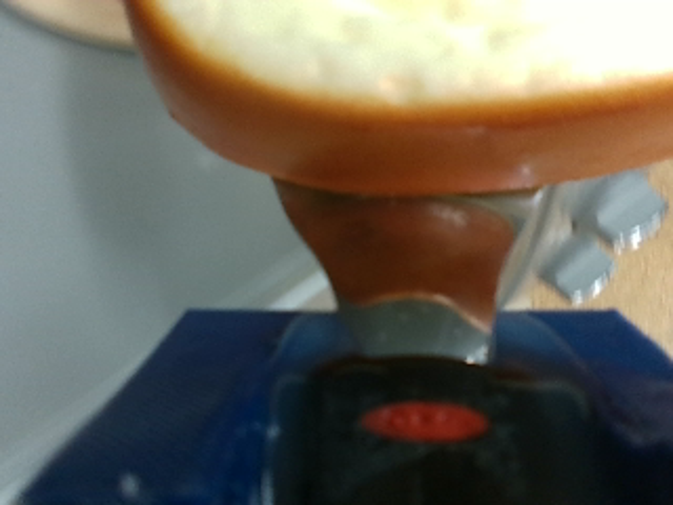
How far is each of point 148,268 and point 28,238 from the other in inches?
1.34

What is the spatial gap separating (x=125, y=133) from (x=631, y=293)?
0.380 m

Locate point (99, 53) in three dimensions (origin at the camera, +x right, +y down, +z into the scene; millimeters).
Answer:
(-77, -61, 201)

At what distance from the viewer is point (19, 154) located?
18.8cm

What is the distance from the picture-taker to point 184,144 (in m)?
0.192

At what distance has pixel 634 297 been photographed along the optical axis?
1.492ft

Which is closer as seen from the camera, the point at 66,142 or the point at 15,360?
the point at 15,360

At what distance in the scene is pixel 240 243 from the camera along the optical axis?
0.183 meters

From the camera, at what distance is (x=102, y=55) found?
201 millimetres

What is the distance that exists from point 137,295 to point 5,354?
0.036m

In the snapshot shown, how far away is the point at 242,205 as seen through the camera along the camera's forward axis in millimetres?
187

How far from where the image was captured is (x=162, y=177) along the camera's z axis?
0.188 meters

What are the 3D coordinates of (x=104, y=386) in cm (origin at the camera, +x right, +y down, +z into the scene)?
(-6.3, 3.5, 16.8)

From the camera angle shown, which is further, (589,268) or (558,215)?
(589,268)

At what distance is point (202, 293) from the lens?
6.99 inches

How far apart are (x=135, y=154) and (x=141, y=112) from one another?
1.4cm

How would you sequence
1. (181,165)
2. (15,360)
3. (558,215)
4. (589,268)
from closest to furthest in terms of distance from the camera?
(15,360) < (181,165) < (558,215) < (589,268)

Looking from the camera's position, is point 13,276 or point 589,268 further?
point 589,268

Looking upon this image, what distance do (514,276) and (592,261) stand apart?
0.055 metres

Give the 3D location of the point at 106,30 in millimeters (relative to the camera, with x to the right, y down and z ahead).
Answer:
(-70, -64, 188)

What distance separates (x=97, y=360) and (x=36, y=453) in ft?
0.086

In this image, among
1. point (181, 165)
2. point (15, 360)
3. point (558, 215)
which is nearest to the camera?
point (15, 360)

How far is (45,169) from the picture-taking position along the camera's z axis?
0.613ft
